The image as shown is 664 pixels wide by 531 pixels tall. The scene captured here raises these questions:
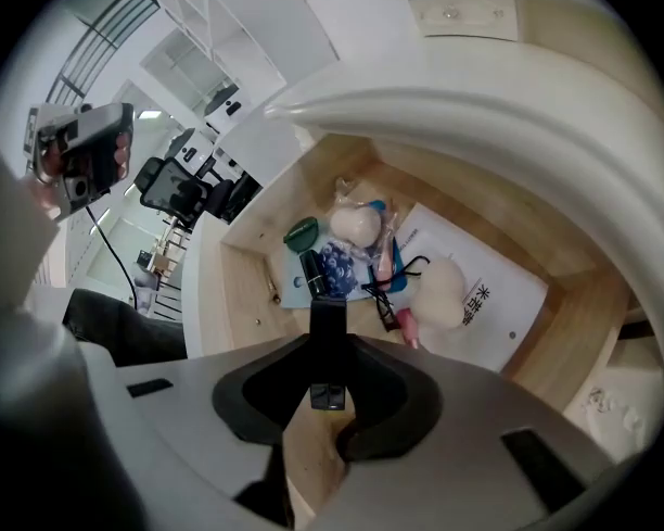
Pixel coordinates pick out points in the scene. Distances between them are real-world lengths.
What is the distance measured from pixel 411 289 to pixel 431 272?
2.8cm

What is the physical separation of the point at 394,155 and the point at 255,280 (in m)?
0.250

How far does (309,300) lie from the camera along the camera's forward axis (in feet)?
0.599

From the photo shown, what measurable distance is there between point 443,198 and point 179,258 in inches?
151.31

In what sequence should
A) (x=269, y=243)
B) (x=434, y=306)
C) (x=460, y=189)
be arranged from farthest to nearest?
1. (x=269, y=243)
2. (x=460, y=189)
3. (x=434, y=306)

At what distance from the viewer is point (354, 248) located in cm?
17.2

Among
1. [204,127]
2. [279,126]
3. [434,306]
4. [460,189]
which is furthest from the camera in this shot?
[204,127]

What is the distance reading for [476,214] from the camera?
0.137 m

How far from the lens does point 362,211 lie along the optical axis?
0.509 feet

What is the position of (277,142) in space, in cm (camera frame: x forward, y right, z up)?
(54.4, -21.9, 48.9)

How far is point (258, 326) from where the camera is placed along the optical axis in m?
0.166

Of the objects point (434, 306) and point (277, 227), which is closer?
point (434, 306)

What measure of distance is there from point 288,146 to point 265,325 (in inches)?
27.39

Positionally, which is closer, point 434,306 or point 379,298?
point 434,306

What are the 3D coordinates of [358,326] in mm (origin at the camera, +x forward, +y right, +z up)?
(153, 25, -58)

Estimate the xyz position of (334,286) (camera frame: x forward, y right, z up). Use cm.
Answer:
(17.6, 0.3, -2.2)

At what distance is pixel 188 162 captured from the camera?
116.5 cm

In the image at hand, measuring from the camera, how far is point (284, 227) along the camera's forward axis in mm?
237

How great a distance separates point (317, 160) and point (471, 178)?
17.9 centimetres

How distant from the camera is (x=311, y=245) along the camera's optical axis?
0.684 feet

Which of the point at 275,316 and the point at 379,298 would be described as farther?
the point at 275,316

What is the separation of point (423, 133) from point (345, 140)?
0.174m

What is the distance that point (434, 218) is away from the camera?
0.155 metres
